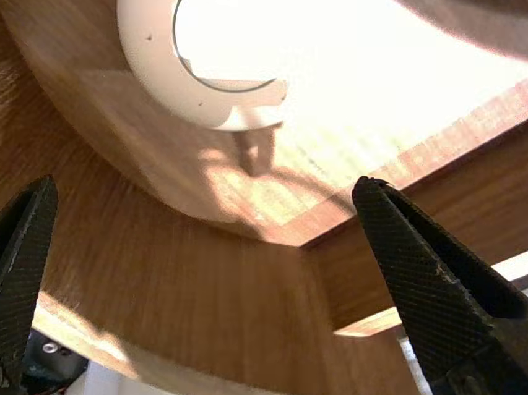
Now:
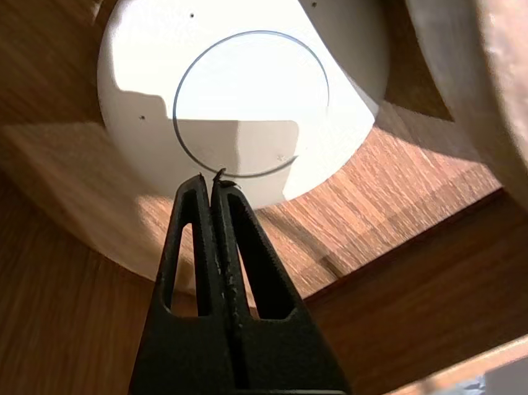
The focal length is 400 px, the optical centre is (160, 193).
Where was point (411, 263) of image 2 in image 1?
[422, 200]
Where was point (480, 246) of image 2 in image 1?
[490, 180]
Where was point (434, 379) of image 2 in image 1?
hidden
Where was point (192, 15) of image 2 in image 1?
out of view
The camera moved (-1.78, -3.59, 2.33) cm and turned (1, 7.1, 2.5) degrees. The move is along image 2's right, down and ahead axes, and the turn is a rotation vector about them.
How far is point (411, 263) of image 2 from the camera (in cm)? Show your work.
Same point in image 1: (422, 200)
Lens distortion: small
With the camera's turn undone = (422, 200) rotated by (-1, -7.1, -2.5) degrees = (356, 197)
Shift in y = 197 − 263 = -66 px
Pixels from centre = 197 − 193 = 4 px
Depth = (focal length × move down − pixels from centre × move ahead) ÷ shift = (400 × (-3.59) − 4 × 2.33) ÷ (-66) = (-1436 − 9.32) ÷ (-66) = -1445.32 ÷ (-66) = 21.9 cm
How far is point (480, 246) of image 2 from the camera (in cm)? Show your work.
Same point in image 1: (490, 180)
Lens distortion: small
With the camera's turn undone = (490, 180) rotated by (-1, -7.1, -2.5) degrees = (413, 176)
Shift in y = 176 − 246 = -70 px
Pixels from centre = 176 − 193 = -17 px
Depth = (focal length × move down − pixels from centre × move ahead) ÷ shift = (400 × (-3.59) − (-17) × 2.33) ÷ (-70) = (-1436 − (-39.61)) ÷ (-70) = -1396.39 ÷ (-70) = 19.9 cm
